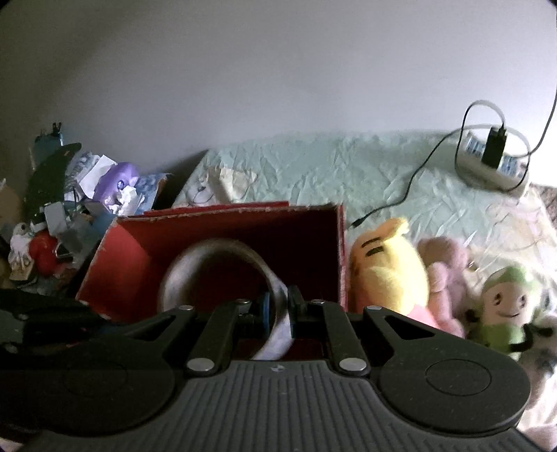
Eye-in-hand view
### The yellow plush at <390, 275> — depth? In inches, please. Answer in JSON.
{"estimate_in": 7.3}

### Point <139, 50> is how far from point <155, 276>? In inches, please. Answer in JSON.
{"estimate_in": 21.6}

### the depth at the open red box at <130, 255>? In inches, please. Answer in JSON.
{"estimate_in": 13.4}

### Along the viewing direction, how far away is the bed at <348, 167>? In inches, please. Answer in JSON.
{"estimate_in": 19.7}

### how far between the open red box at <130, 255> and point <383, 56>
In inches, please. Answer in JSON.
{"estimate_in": 23.1}

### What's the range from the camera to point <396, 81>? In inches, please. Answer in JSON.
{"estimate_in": 17.7}

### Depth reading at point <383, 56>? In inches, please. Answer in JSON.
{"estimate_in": 16.4}

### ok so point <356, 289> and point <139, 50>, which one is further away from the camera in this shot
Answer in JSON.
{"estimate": "point <139, 50>"}

